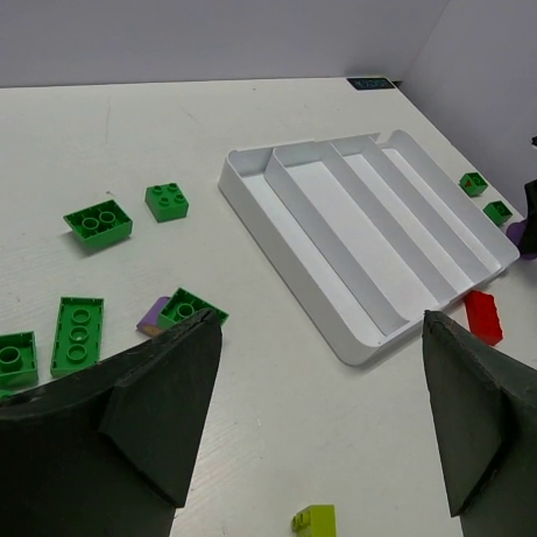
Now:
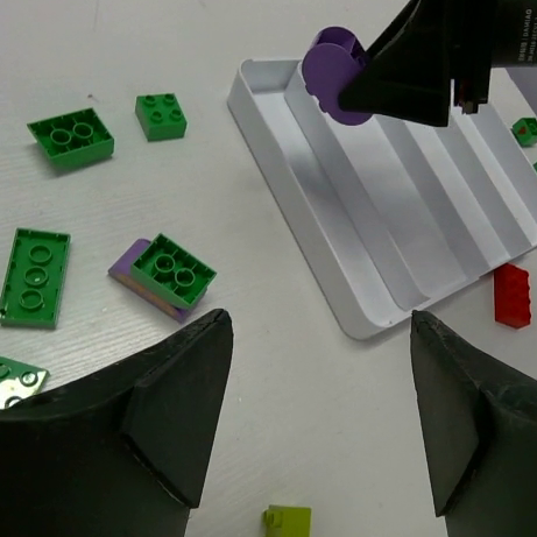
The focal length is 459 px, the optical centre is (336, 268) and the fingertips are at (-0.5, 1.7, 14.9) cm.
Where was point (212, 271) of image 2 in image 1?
[225, 314]
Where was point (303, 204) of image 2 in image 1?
[292, 256]
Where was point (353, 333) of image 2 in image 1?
[349, 360]
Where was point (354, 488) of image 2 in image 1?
[370, 493]
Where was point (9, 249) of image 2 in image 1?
[56, 315]
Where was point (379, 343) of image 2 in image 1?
[372, 367]
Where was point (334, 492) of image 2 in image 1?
[353, 497]
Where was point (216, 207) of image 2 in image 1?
[219, 268]
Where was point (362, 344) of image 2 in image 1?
[358, 369]
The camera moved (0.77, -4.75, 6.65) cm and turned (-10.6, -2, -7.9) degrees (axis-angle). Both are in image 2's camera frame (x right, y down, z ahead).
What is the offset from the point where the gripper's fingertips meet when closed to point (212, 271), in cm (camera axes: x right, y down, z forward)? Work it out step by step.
Match in image 1: (225, 314)
Lens distortion: small
Without the rotation = (225, 314) rotated by (10.6, 2, 7.9) degrees = (242, 215)
Disparity in y = 215 - 271 = -56 px
Pixels from centre = 215 - 268 = -53 px
Depth = (focal length · move down - pixels from centre · move ahead) / disparity = (459 · (-4.75) - (-53) · 6.65) / (-56) = (-2180.25 - (-352.45)) / (-56) = -1827.8 / (-56) = 32.6 cm
Right of the camera = (x - centre x) · depth / focal length = (212 - 336) · 32.6 / 459 = -8.8 cm
Down from the camera = (y - centre y) · depth / focal length = (271 - 268) · 32.6 / 459 = 0.2 cm
From the fingertips = (right, down, depth) - fingertips = (-8.8, 0.2, 32.6) - (-0.5, 1.7, 14.9) = (-8.3, -1.5, 17.7) cm
Is that point where the fingertips would close? no
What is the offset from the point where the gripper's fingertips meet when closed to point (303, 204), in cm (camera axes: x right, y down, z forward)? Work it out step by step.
Match in image 1: (292, 256)
Lens distortion: small
Without the rotation = (292, 256) rotated by (10.6, 2, 7.9) degrees = (315, 165)
Disparity in y = 165 - 204 = -39 px
Pixels from centre = 165 - 268 = -103 px
Depth = (focal length · move down - pixels from centre · move ahead) / disparity = (459 · (-4.75) - (-103) · 6.65) / (-39) = (-2180.25 - (-684.95)) / (-39) = -1495.3 / (-39) = 38.3 cm
Right of the camera = (x - centre x) · depth / focal length = (303 - 336) · 38.3 / 459 = -2.8 cm
Down from the camera = (y - centre y) · depth / focal length = (204 - 268) · 38.3 / 459 = -5.3 cm
From the fingertips = (right, down, depth) - fingertips = (-2.8, -5.3, 38.3) - (-0.5, 1.7, 14.9) = (-2.3, -7.0, 23.4) cm
Is that point where the fingertips would close? no
